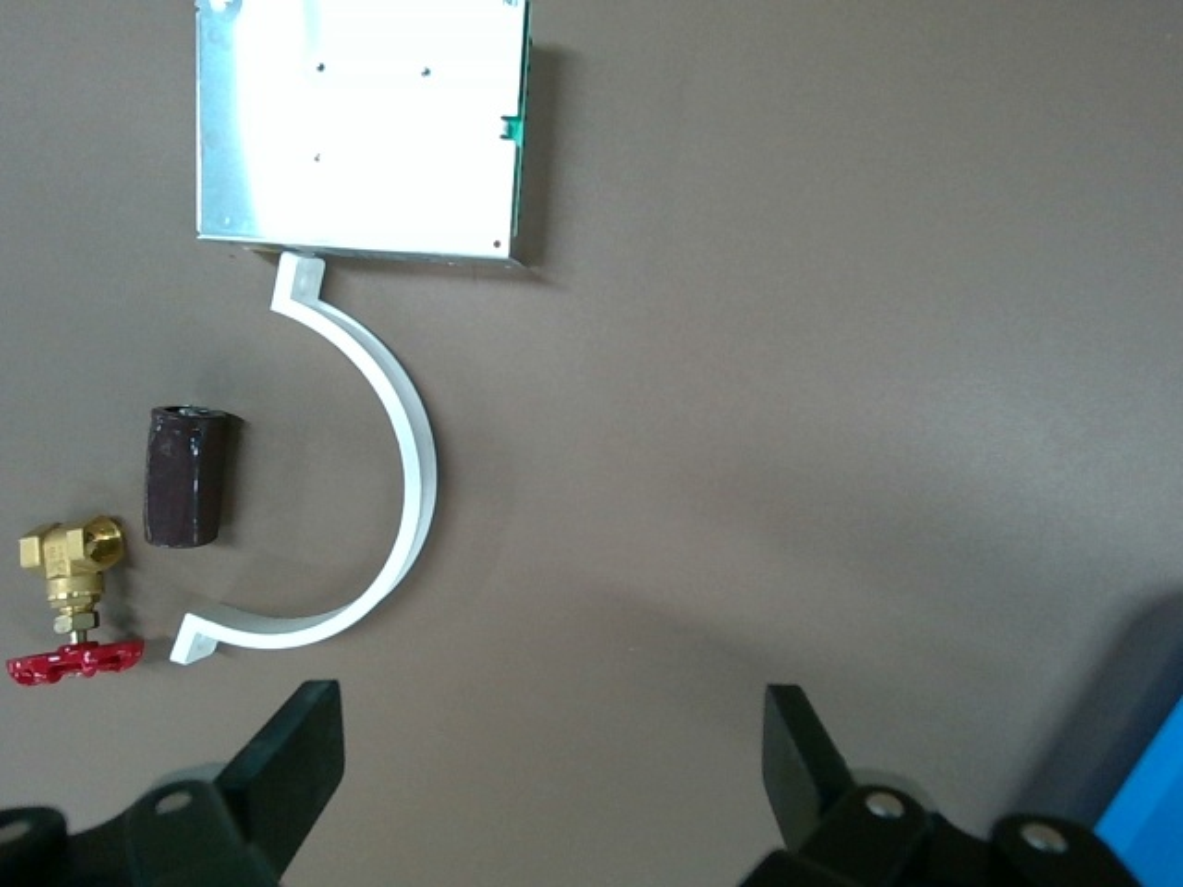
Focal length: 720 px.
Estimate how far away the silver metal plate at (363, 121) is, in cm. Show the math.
Physical size ≈ 12.9 cm
Edge pixels: (198, 131), (522, 131)
Size in the image = 522 − 198 = 324 px
Depth = focal length × physical size ÷ size in the image = 720 × 12.9 ÷ 324 = 28.7 cm
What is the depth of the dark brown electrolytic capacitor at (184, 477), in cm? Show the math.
Physical size ≈ 6.4 cm
Edge pixels: (178, 548), (190, 408)
Size in the image = √((190 − 178)² + (548 − 408)²) = 141 px
Depth = focal length × physical size ÷ size in the image = 720 × 6.4 ÷ 141 = 32.7 cm
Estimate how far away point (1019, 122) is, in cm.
28.6
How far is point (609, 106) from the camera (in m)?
0.300
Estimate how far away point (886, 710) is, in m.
0.326
